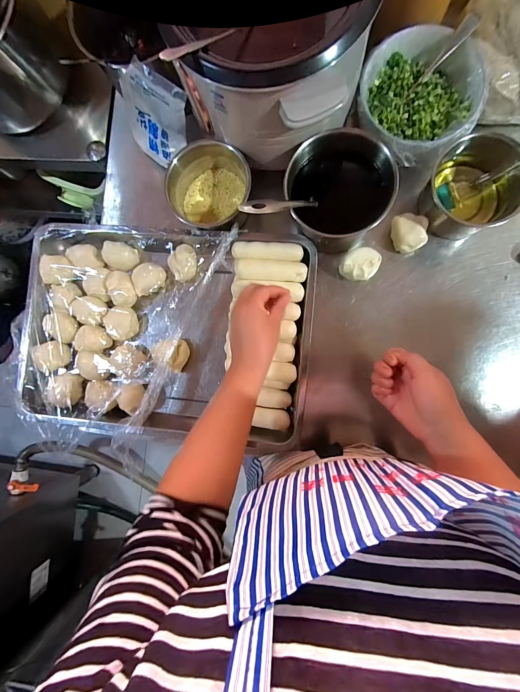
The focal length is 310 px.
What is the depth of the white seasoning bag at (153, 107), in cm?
48.6
